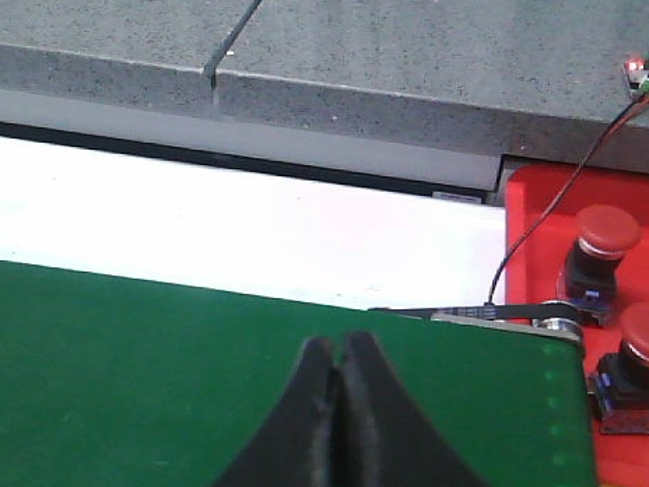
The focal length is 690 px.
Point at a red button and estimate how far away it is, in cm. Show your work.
Position in the image: (610, 230)
Edge pixels: (578, 228), (639, 228)
Apparent size = 639 − 578 = 61 px
Real size ≈ 3.5 cm
Distance from the camera = focal length × real size / apparent size = 690 × 3.5 / 61 = 39.6 cm
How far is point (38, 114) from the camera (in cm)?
58.3
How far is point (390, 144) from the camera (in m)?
0.53
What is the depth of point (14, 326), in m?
0.35
